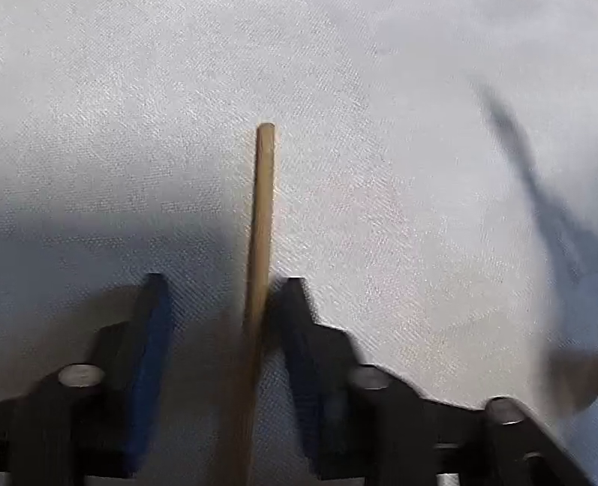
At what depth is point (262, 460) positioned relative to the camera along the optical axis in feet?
0.394

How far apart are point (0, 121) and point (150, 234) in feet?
0.212

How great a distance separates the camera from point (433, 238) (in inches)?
5.96

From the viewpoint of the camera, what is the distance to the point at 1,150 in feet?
0.398

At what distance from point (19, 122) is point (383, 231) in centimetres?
12.4

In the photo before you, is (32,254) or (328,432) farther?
(32,254)

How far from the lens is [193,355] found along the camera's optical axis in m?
0.123

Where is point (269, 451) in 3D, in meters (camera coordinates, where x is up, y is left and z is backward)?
(-0.059, 0.006, -0.121)

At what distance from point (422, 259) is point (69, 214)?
111 millimetres

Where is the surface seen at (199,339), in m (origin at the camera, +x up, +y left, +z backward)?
(-0.027, 0.027, -0.124)

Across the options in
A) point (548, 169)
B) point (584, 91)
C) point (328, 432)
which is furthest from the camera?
point (584, 91)

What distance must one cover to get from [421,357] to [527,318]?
47 millimetres

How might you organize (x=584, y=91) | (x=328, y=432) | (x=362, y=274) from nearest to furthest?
(x=328, y=432) < (x=362, y=274) < (x=584, y=91)

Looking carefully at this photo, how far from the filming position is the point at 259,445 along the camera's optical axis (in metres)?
0.121

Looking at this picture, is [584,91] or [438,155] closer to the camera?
[438,155]

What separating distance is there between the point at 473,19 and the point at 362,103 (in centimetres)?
8.9

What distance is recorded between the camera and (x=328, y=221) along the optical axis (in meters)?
0.144

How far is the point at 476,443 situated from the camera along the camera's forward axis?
0.074 meters

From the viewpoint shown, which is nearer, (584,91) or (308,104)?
(308,104)

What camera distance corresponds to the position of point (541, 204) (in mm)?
169

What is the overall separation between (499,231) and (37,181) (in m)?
0.158

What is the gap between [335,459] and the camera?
0.075 metres

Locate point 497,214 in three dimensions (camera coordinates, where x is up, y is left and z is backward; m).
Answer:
(0.008, -0.074, -0.161)
